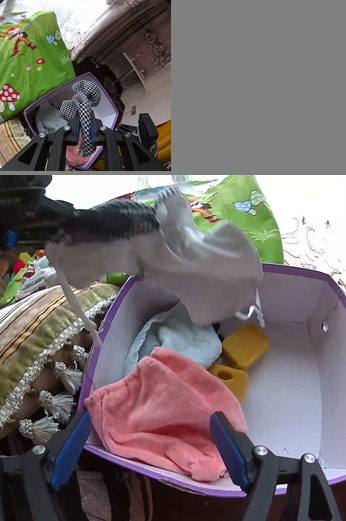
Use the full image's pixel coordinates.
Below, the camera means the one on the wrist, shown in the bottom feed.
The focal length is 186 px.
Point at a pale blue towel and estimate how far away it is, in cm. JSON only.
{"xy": [178, 337], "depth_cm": 26.8}
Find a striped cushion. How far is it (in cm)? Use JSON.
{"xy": [18, 355], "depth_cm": 16.0}
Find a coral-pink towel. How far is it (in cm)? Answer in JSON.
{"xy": [163, 409], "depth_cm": 19.5}
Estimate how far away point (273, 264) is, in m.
0.177
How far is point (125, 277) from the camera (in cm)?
28.1
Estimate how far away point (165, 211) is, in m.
0.112
